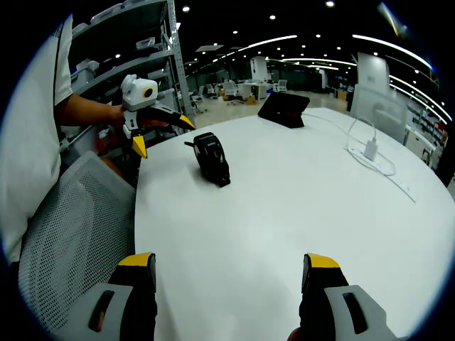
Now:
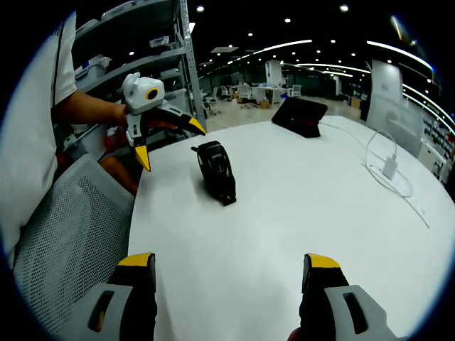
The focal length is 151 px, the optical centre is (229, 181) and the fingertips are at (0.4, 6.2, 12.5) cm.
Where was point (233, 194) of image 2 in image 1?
[228, 176]
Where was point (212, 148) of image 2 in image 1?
[207, 138]
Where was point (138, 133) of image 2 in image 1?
[135, 126]
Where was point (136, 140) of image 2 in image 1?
[134, 131]
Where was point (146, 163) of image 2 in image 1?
[143, 152]
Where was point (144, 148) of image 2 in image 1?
[141, 138]
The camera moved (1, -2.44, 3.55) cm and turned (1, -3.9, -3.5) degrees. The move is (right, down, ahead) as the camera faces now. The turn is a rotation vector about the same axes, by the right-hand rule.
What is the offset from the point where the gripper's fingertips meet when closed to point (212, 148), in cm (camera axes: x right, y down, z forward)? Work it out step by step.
Match in image 1: (207, 138)
Lens distortion: small
Corrected for the turn = (207, 138) rotated by (-1, 3.9, 3.5) degrees = (220, 140)
Parallax in x = 220 - 212 = 8 px, too small to triangulate
Estimated depth ≈ 24.9 cm
Right of the camera ≈ -2.8 cm
Down from the camera ≈ -5.6 cm
Offset = (right, down, depth) - fingertips = (-2.8, -5.6, 24.9) - (0.4, 6.2, 12.5) = (-3.2, -11.8, 12.4) cm
Between the fingers? no
